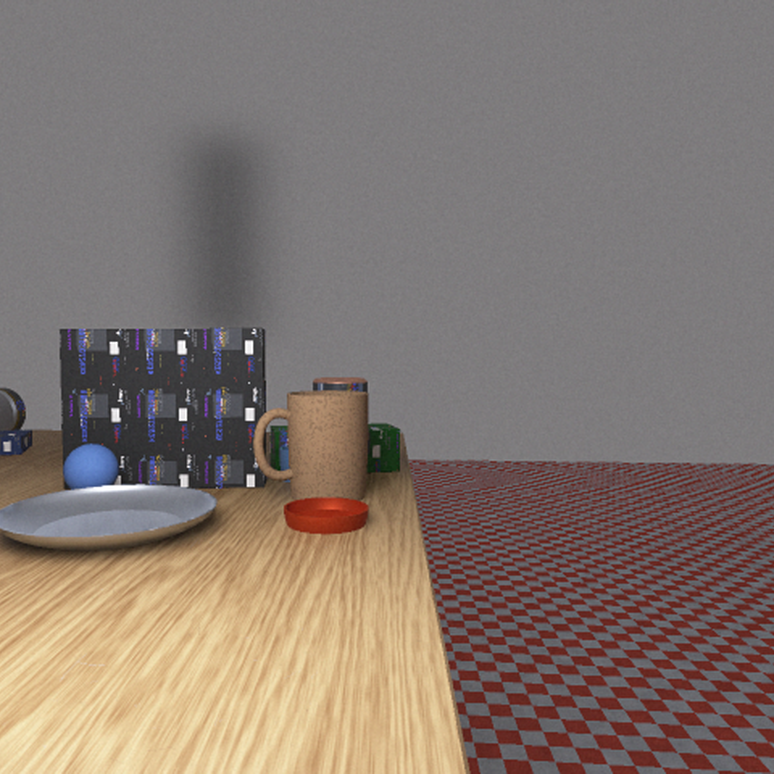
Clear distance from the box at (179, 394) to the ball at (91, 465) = 0.7 centimeters
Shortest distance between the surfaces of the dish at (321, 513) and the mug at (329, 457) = 2.7 centimeters
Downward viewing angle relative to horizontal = 3°
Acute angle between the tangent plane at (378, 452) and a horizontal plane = 90°
